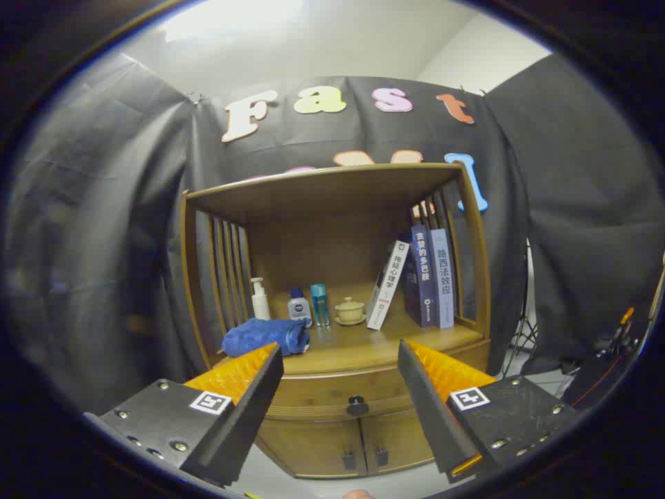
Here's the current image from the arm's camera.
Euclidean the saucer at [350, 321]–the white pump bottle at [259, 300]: 26 cm.
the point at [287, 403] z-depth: 31 cm.
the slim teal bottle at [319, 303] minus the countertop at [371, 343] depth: 16 cm.
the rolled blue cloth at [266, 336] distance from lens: 40 cm.
